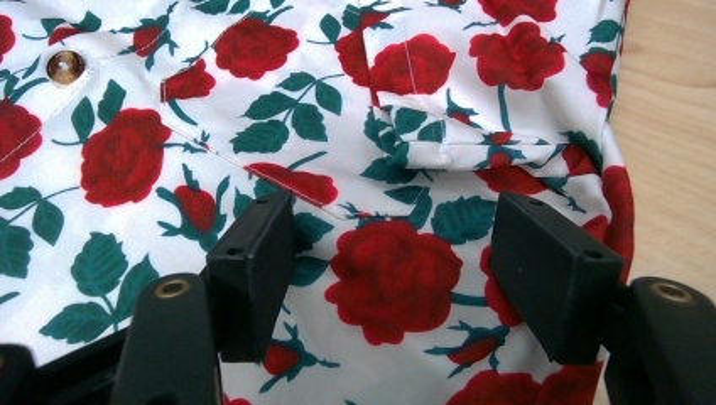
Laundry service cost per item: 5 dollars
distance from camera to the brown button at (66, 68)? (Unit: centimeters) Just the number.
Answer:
13.6
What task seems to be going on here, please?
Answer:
The gripper seems to be handling a piece of clothing, perhaps to grasp or fold it.
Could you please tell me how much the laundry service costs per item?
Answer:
The laundry service costs 5 dollars per item.
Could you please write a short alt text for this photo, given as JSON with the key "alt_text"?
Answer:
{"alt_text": "Black gripper fingers over a white garment printed with red roses and green leaves"}
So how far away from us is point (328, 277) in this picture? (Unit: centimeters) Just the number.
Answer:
9.5
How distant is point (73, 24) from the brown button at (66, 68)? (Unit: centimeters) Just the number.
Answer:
2.9
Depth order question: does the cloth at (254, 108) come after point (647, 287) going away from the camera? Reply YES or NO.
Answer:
YES.
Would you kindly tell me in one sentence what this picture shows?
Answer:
The picture shows two black gripper fingers over a white garment with a red rose and green leaf print, lying on a light wooden surface.
